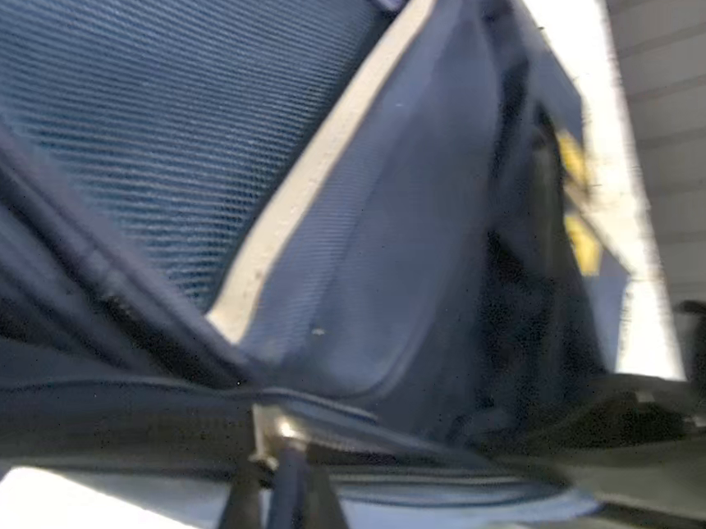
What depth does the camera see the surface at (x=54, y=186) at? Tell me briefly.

3.6 inches or so.

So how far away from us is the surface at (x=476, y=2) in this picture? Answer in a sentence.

It's 10.8 inches away.

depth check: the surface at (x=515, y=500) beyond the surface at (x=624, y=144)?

No.

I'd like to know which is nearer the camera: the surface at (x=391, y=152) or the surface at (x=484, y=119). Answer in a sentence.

The surface at (x=391, y=152) is closer to the camera.

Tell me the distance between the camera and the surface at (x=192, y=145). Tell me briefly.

4.7 inches or so.

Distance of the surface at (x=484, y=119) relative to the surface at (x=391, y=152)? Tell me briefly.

Roughly 3.2 inches.

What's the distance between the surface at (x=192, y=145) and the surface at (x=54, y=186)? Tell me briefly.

Approximately 1.3 inches.

